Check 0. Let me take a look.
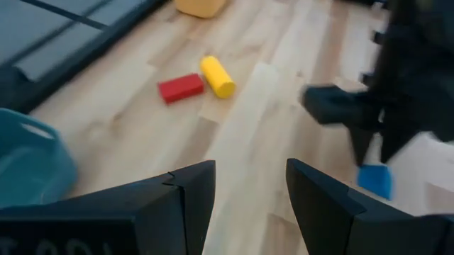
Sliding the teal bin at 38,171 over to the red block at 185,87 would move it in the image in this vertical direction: up.
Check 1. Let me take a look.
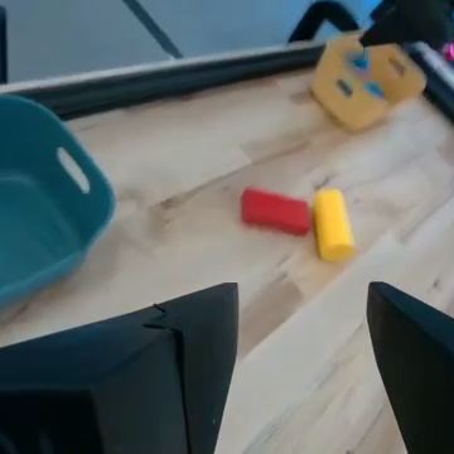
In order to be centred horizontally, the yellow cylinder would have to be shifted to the left.
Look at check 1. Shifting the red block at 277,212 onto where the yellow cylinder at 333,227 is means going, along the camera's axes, 4.8cm to the right, 1.3cm down and 0.7cm forward.
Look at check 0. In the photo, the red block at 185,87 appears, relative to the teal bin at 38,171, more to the right.
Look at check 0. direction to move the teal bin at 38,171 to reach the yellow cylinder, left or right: right
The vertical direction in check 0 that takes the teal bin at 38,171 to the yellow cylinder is up.
